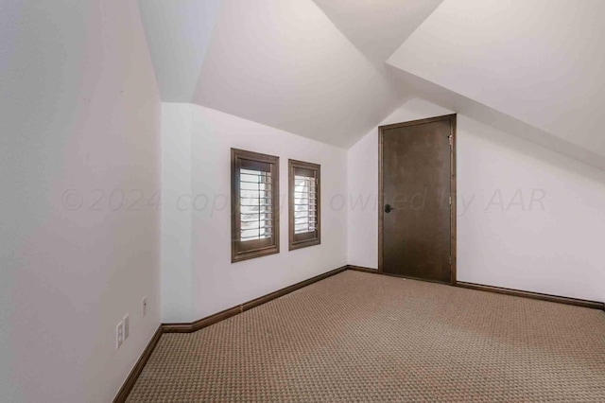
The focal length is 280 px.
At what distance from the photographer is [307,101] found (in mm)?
2740

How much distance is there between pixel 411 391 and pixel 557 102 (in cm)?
227

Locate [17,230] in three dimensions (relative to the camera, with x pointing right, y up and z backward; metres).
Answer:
(-0.80, -0.08, -0.79)

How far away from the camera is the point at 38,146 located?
87 cm

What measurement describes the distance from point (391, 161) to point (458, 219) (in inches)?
42.2

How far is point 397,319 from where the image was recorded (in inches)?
95.3

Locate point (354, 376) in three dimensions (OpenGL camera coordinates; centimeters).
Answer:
(30, -101, -163)

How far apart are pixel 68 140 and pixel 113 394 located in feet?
3.95

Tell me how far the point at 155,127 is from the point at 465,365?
8.42 ft

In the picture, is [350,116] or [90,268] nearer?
[90,268]

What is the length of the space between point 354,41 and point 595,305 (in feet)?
10.8

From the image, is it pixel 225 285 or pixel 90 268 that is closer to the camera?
pixel 90 268

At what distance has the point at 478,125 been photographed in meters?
3.18

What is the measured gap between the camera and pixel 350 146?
407 centimetres

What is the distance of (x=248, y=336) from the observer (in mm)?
2090

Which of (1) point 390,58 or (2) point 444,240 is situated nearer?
(1) point 390,58

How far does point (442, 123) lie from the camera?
338cm

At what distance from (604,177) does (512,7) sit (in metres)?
2.02

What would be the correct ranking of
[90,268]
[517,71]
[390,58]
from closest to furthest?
[90,268]
[517,71]
[390,58]

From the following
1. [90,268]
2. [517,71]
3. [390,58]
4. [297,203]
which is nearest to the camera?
[90,268]

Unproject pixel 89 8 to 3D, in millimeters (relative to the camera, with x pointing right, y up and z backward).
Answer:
(-869, 784, -1152)

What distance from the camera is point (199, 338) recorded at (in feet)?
6.75

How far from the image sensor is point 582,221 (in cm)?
273
